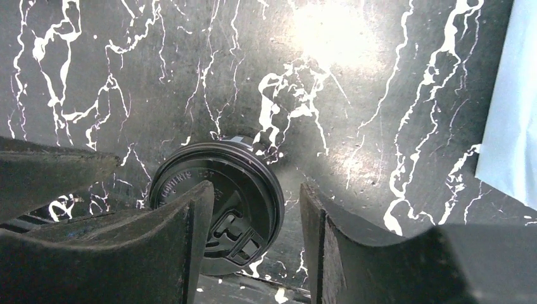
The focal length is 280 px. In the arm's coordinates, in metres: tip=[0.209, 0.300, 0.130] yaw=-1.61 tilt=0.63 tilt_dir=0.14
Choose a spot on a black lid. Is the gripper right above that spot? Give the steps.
Black lid: at (218, 161)
Going straight down, the gripper lands at: (258, 179)
Offset right in the picture ≈ -0.021 m
Offset up in the picture ≈ 0.011 m
Picture right, in the arm's axes = (cos(yaw), sin(yaw)) = (cos(-1.61), sin(-1.61)) = (-0.039, -0.999)
Picture up, in the arm's axes = (-sin(yaw), cos(yaw)) = (0.999, -0.039)
Move = offset right × picture right + offset up × picture up = -0.021 × (-0.039, -0.999) + 0.011 × (0.999, -0.039) = (0.012, 0.021) m
New position = tip + move = (0.209, 0.300) + (0.012, 0.021) = (0.221, 0.321) m
Length of the move = √(0.012² + 0.021²) = 0.024 m
Lined up (within 0.02 m)? 0.024 ≥ 0.02, so no
